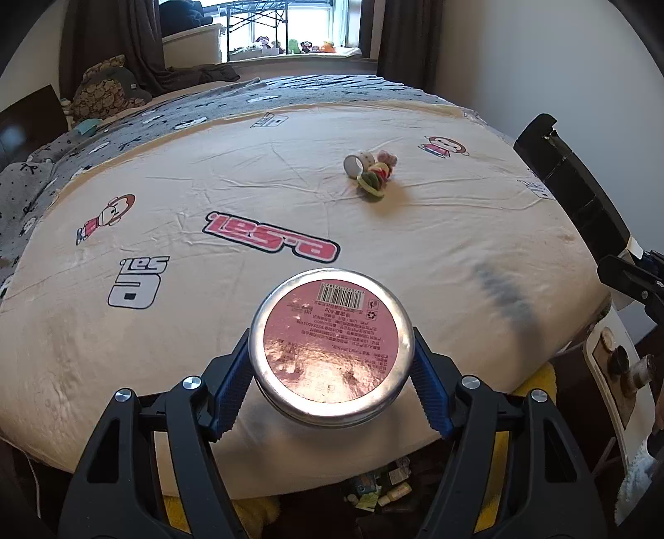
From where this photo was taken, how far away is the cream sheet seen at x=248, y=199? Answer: About 269 millimeters from the camera.
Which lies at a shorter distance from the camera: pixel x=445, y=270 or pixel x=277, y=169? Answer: Pixel x=445, y=270 is in front.
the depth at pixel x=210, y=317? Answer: 170 millimeters, roughly.
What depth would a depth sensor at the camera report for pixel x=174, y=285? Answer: It's about 186 millimeters away.
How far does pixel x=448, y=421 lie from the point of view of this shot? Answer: Roughly 62 millimeters.
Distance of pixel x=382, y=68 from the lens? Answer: It's 1292 millimeters away.
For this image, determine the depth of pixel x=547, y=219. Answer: 276 millimeters.
